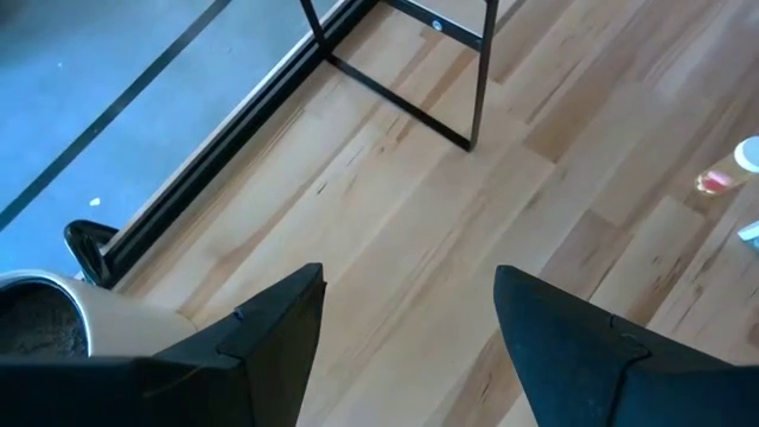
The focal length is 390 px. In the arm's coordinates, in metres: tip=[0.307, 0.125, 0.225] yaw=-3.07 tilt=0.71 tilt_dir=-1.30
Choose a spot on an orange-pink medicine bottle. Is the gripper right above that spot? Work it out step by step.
Orange-pink medicine bottle: at (737, 167)
Going straight down, the gripper lands at: (442, 331)
Offset right in the image ≈ 0.224 m
Offset up in the image ≈ 0.110 m
Image right, in the arm's axes = (cos(yaw), sin(yaw)) = (cos(-3.07), sin(-3.07)) = (-0.997, -0.072)
Image up, in the arm's axes = (-sin(yaw), cos(yaw)) = (0.072, -0.997)
Move = offset right × image right + offset up × image up = 0.224 × (-0.997, -0.072) + 0.110 × (0.072, -0.997) = (-0.215, -0.126) m
Goal = tip + move = (0.307, 0.125) + (-0.215, -0.126) = (0.092, -0.001) m
Length of the move = √((-0.215)² + (-0.126)²) = 0.249 m
Lined up (within 0.02 m)? 0.249 ≥ 0.02, so no
